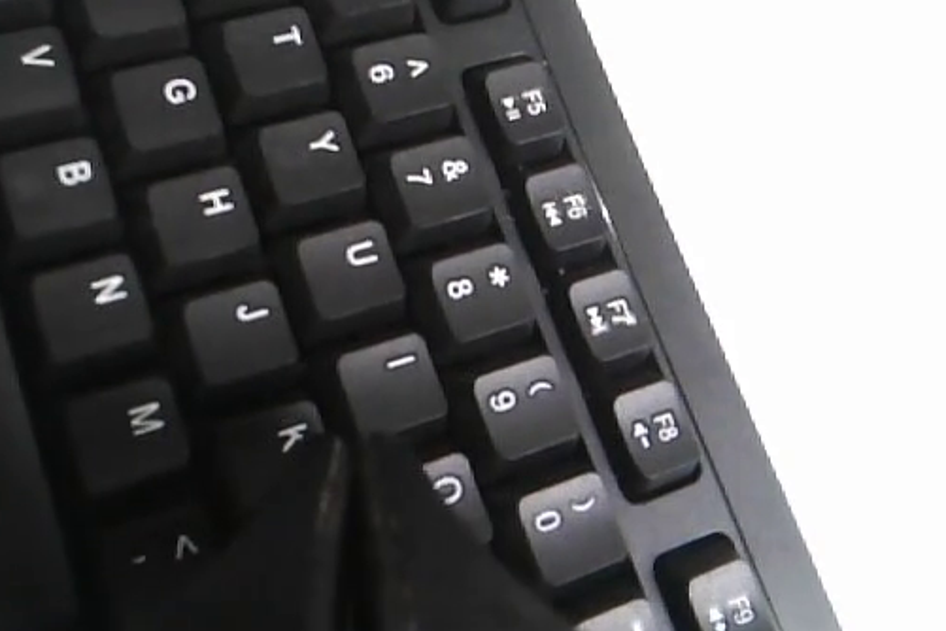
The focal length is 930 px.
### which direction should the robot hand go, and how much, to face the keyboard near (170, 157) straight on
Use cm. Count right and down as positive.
-2.7, -4.3

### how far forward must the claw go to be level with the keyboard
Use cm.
4.0

